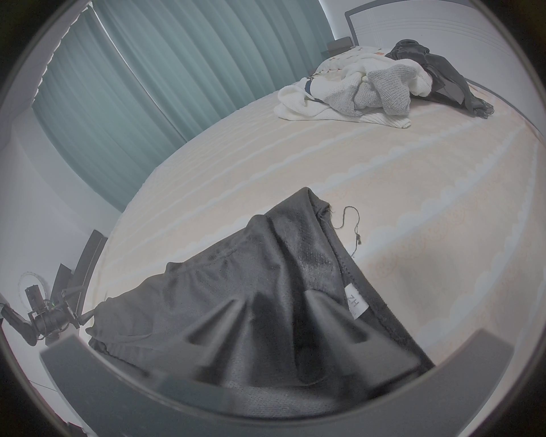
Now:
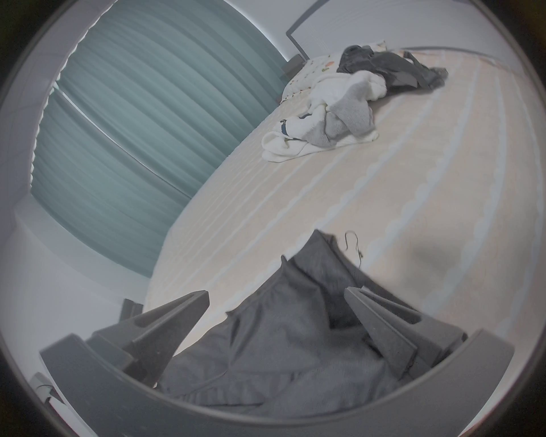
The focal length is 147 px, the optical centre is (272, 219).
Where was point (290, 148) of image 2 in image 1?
[307, 107]
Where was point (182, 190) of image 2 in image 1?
[181, 133]
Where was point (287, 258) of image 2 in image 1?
[261, 214]
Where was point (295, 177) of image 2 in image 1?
[303, 136]
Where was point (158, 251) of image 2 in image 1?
[140, 188]
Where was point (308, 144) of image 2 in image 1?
[329, 109]
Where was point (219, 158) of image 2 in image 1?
[230, 110]
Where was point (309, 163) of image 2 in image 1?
[323, 128]
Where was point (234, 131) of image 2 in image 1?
[255, 89]
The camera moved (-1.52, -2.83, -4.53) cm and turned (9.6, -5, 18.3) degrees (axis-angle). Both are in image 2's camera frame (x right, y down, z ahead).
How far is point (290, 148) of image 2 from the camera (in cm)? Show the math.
Match in image 1: (307, 107)
Lens distortion: too large to triangulate
Estimated depth ≈ 33.0 cm
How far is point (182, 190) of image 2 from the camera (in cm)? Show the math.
Match in image 1: (181, 133)
Lens distortion: too large to triangulate
Estimated depth ≈ 139.5 cm
